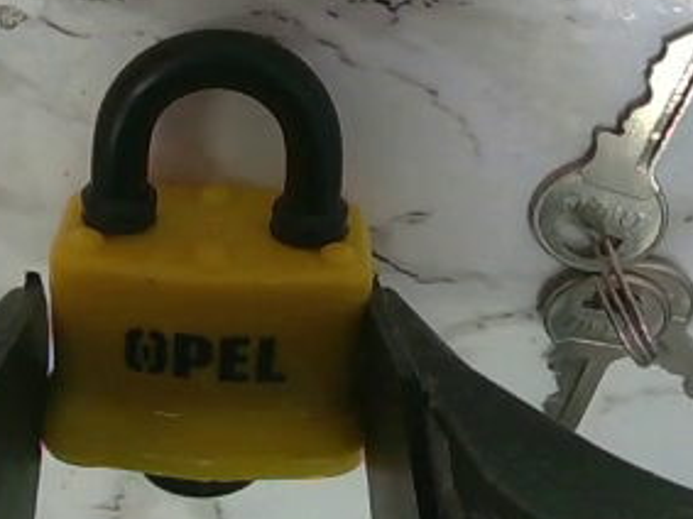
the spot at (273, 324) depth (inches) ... 5
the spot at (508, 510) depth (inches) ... 3
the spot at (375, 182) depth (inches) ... 6
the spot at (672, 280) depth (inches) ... 6
